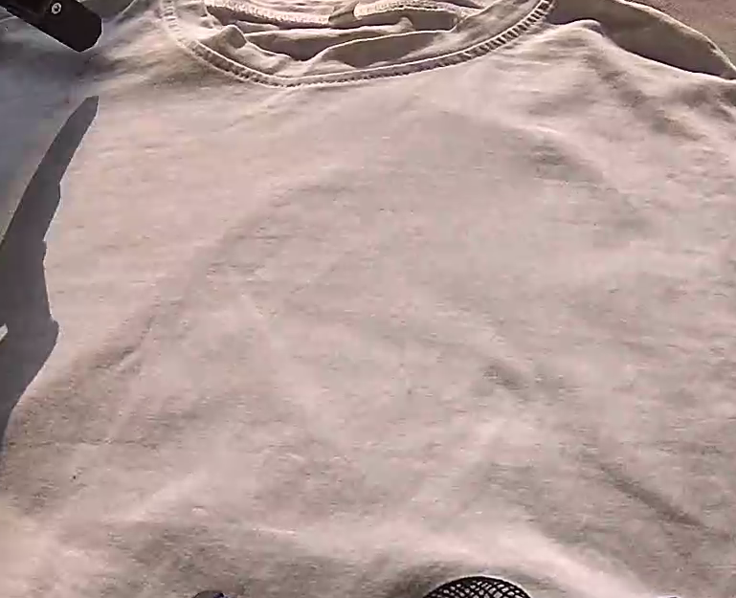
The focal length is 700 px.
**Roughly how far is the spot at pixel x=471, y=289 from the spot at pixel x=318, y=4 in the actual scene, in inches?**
7.5

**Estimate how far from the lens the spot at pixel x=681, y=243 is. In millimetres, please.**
218

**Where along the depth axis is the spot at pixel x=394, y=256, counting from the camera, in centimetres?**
22.4

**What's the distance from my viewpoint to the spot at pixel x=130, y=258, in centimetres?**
23.4

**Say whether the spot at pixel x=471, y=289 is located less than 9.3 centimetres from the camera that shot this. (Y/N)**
N

